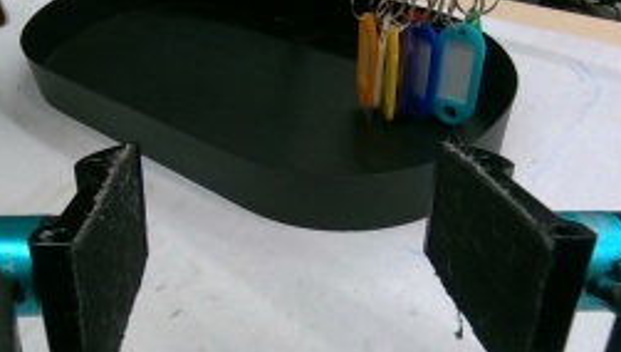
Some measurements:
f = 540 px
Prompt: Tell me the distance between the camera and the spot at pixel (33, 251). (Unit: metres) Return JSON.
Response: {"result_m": 0.070}

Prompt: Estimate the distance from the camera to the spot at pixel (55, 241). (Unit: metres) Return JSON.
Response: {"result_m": 0.071}

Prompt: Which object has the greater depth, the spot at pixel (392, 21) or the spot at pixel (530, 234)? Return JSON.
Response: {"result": "spot at pixel (392, 21)"}

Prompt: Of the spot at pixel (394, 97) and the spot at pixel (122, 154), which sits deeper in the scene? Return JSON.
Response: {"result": "spot at pixel (394, 97)"}

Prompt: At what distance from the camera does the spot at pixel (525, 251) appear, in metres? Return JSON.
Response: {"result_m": 0.082}

